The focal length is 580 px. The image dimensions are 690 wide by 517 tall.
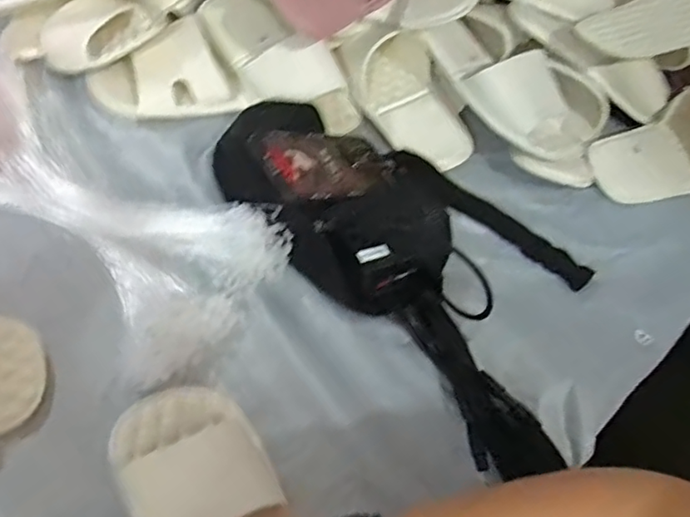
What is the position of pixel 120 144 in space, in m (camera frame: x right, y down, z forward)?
(-0.234, -0.119, 0.601)

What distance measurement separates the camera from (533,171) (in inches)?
23.35

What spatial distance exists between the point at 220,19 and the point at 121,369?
433 mm

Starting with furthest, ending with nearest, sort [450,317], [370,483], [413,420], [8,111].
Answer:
1. [8,111]
2. [450,317]
3. [413,420]
4. [370,483]

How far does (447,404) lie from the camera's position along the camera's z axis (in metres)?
0.46

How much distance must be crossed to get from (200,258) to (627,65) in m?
0.51

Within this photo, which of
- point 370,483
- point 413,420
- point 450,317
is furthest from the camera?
point 450,317

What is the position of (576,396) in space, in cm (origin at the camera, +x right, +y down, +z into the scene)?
(18.1, 10.9, 46.5)

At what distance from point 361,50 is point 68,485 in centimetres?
51.8

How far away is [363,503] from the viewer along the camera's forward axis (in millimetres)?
393

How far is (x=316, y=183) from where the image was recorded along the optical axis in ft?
1.63

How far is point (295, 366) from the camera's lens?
17.98 inches

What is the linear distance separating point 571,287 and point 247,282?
0.30 metres

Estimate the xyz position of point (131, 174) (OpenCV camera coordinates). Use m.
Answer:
(-0.211, -0.082, 0.570)

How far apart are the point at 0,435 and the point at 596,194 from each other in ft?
1.88

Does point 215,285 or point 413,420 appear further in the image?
point 215,285

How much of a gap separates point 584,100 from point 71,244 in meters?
0.57

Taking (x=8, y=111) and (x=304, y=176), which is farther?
(x=8, y=111)

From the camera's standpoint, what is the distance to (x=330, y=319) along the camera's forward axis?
0.49 metres

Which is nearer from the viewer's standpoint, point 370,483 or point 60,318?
point 370,483

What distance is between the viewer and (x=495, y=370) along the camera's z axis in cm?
47.3

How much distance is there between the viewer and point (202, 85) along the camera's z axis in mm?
631

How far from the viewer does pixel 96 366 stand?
0.44 metres
